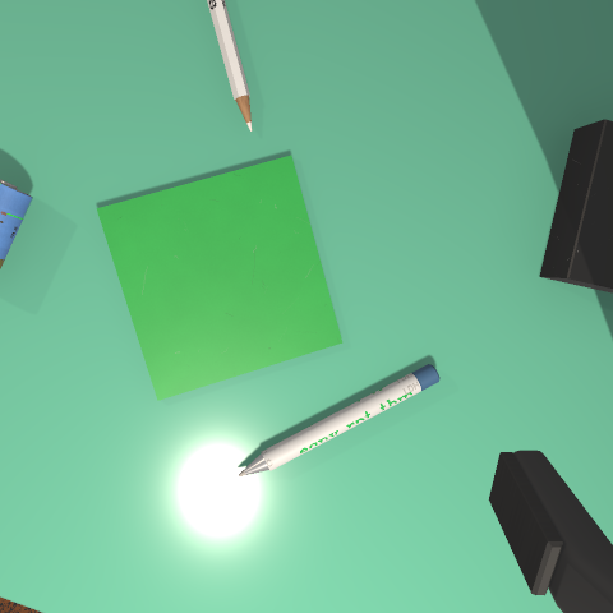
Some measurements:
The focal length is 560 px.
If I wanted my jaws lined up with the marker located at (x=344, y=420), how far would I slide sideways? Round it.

I'd say 2 inches to the right.

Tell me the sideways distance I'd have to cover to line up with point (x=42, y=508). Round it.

Should be 5 inches to the left.

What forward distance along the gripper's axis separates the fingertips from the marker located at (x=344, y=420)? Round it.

Close to 7 inches.

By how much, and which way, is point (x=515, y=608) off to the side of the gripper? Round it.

7 inches to the right, more or less.

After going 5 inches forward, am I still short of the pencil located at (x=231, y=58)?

yes

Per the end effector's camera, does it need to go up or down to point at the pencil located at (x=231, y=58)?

Up, in its own frame.

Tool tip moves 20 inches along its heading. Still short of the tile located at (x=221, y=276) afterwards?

no

